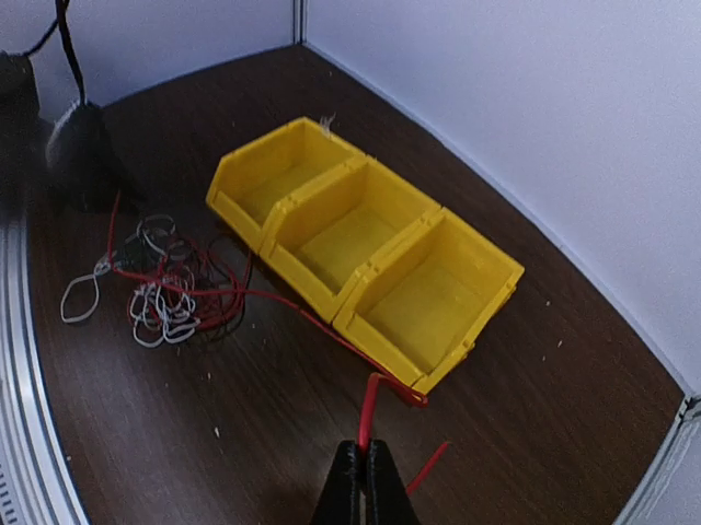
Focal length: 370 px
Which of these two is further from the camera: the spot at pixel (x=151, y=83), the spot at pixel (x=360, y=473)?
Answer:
The spot at pixel (x=151, y=83).
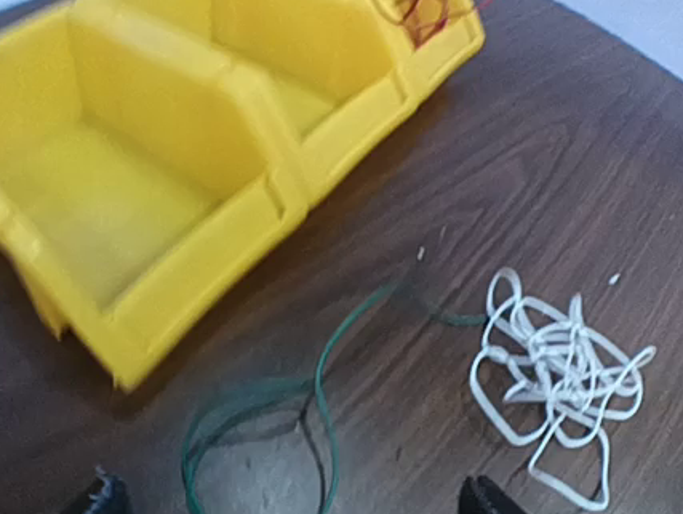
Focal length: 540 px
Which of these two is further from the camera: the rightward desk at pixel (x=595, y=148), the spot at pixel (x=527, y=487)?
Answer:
The rightward desk at pixel (x=595, y=148).
